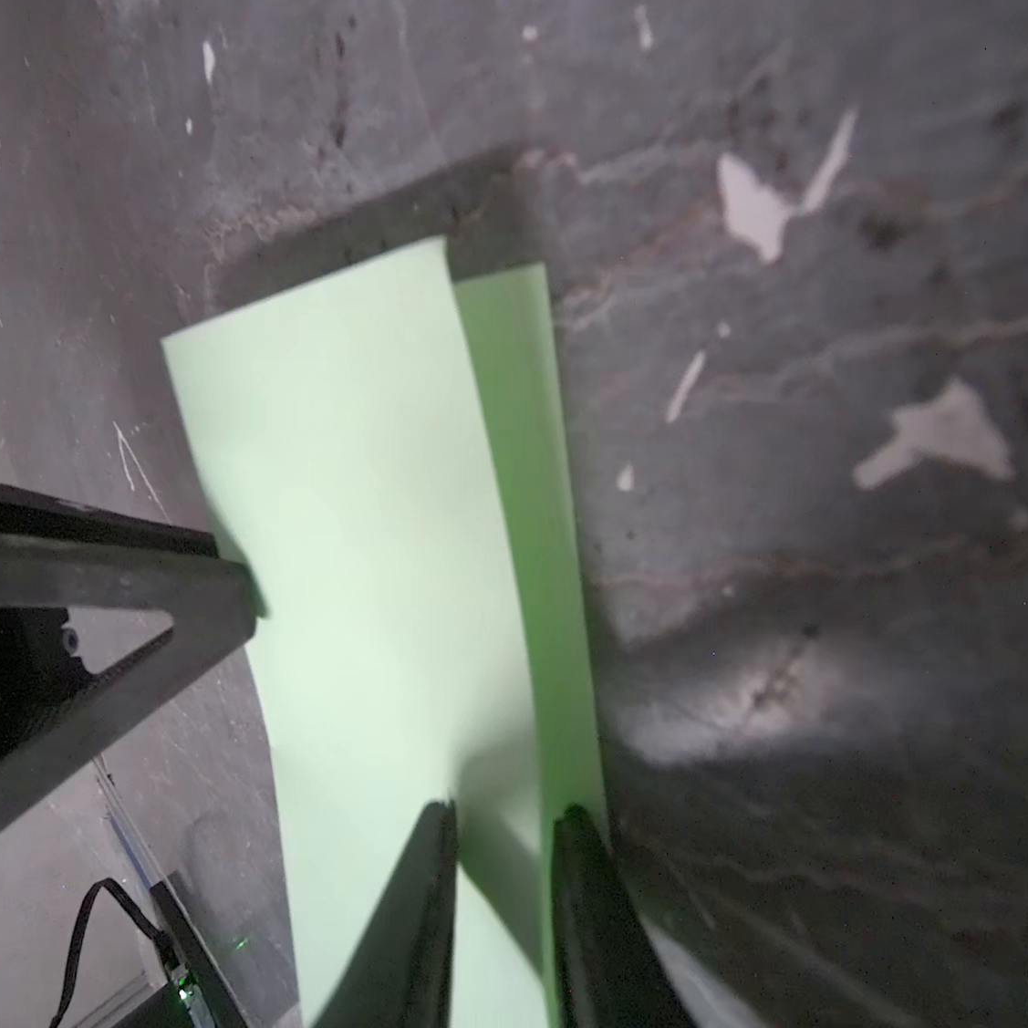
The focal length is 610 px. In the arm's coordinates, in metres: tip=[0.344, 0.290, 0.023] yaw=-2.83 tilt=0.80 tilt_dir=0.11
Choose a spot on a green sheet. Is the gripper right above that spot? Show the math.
Green sheet: pixel (368, 395)
Spot straight below the gripper: (511, 822)
Offset right in the image ≈ -0.029 m
Offset up in the image ≈ 0.060 m
Image right, in the arm's axes = (cos(yaw), sin(yaw)) = (cos(-2.83), sin(-2.83)) = (-0.952, -0.307)
Image up, in the arm's axes = (-sin(yaw), cos(yaw)) = (0.307, -0.952)
Move = offset right · image right + offset up · image up = -0.029 · (-0.952, -0.307) + 0.060 · (0.307, -0.952) = (0.046, -0.048) m
Target = tip + move = (0.344, 0.290) + (0.046, -0.048) = (0.390, 0.242) m
Length of the move = √(0.046² + (-0.048)²) = 0.066 m
Lined up (within 0.02 m)? 0.066 ≥ 0.02, so no
